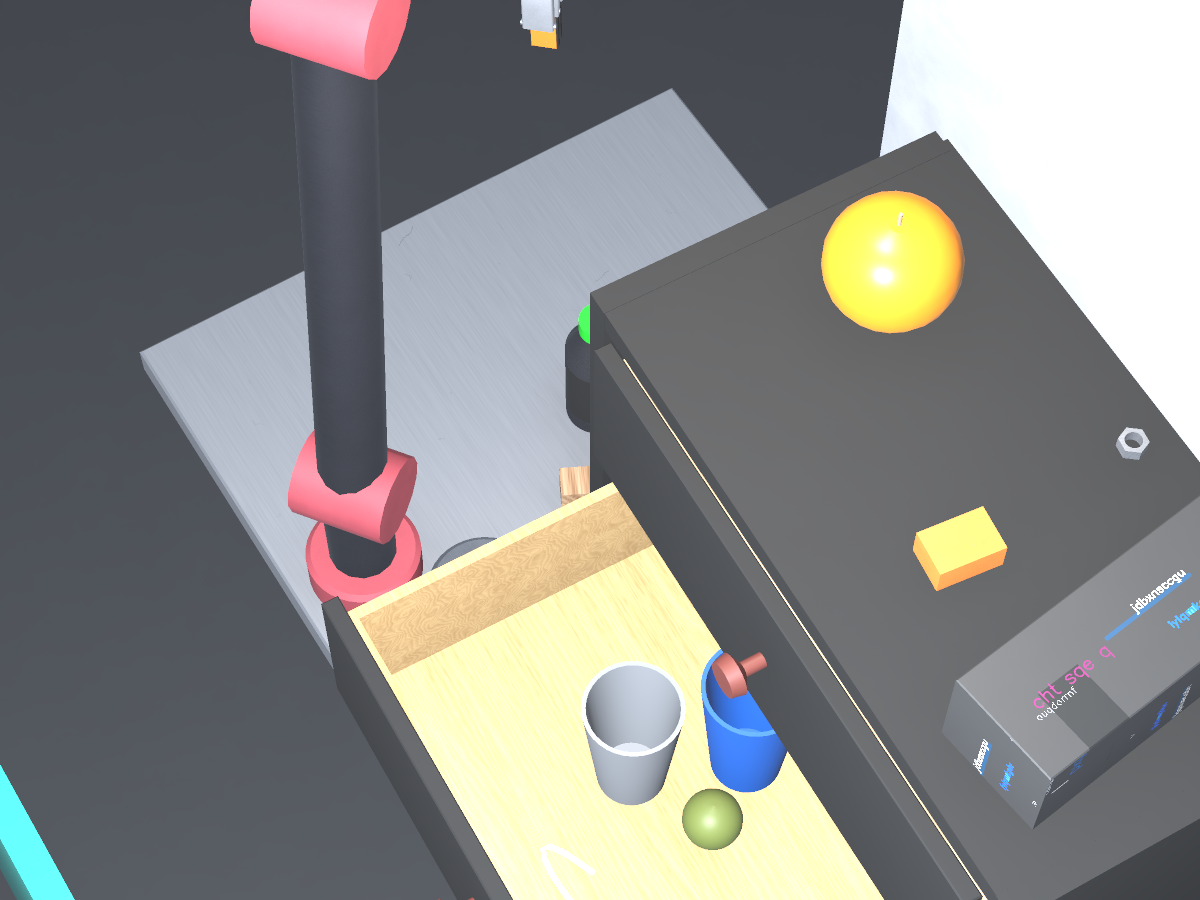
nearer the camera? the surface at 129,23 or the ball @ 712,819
The ball @ 712,819
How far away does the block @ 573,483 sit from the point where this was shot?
2.1 m
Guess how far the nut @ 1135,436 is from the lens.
1.6 m
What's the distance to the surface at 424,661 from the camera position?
1.8 m
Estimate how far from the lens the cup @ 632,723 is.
1.8 m
